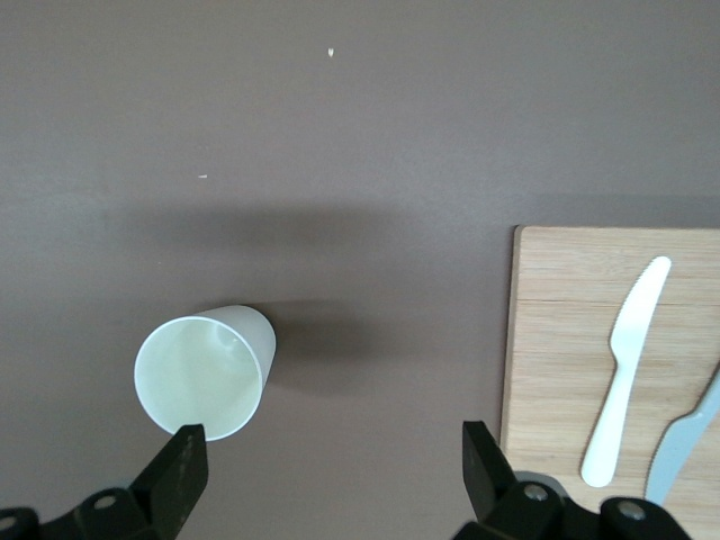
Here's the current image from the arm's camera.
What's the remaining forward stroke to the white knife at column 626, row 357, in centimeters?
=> approx. 14.0 cm
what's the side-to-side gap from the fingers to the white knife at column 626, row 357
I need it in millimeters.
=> right 199 mm
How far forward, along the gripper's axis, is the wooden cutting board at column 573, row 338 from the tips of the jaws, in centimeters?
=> approx. 14.4 cm
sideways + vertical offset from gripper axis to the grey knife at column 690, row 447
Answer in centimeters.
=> right 25.1 cm, down 8.5 cm
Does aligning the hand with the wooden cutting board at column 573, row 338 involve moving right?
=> yes
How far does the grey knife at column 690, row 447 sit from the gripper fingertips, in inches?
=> approx. 11.8 in
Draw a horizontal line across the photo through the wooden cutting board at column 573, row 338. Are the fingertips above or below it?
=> below
